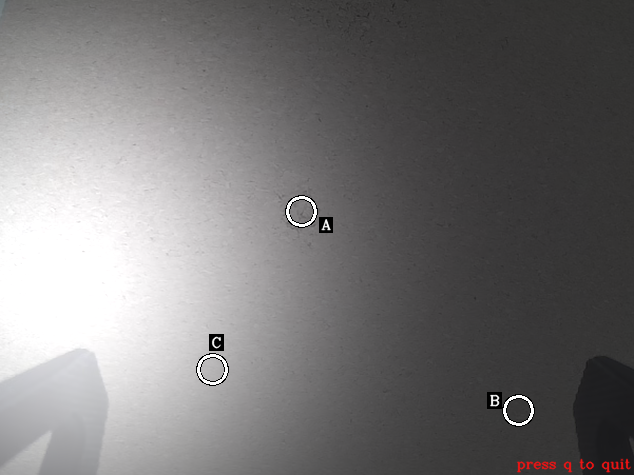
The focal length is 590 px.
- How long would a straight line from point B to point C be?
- 0.124 m
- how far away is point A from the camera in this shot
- 0.193 m
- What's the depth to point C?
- 0.189 m
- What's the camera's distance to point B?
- 0.217 m
